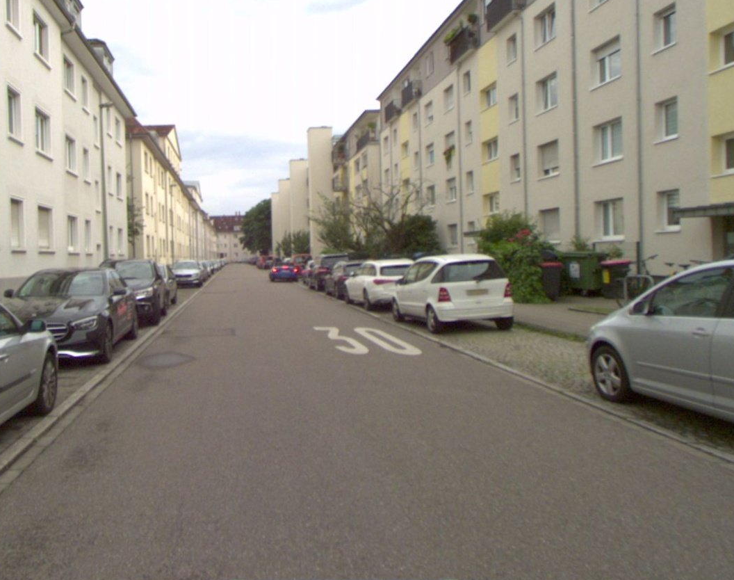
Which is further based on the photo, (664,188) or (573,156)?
(573,156)

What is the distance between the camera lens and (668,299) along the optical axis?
668 cm

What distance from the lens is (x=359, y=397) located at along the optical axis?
766 centimetres

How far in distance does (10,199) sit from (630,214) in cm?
1950

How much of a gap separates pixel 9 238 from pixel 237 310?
7.07 metres

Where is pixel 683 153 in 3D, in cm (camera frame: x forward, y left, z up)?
(2048, -876, 398)

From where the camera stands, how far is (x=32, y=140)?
17.3 m

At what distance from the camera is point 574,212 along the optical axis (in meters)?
26.4

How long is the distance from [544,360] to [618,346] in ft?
11.8

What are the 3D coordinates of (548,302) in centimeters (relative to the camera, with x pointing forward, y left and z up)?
(1845, -459, -30)

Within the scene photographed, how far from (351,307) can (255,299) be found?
15.2ft

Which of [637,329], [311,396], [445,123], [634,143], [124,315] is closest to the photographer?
[637,329]

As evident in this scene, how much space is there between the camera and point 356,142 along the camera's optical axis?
67995 mm

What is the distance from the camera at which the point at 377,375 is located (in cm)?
915

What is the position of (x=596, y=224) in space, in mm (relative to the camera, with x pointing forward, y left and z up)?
(24985, -7862, 2377)

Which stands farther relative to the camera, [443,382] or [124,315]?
[124,315]

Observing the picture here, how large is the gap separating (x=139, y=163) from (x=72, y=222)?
19.6m

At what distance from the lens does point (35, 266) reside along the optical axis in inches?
688

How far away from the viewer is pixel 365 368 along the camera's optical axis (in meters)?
9.60

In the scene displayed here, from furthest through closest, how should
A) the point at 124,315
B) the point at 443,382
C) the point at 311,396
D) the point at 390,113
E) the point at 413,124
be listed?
1. the point at 390,113
2. the point at 413,124
3. the point at 124,315
4. the point at 443,382
5. the point at 311,396

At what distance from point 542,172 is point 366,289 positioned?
1342 centimetres

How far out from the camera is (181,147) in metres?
68.1

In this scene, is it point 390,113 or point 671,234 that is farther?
point 390,113
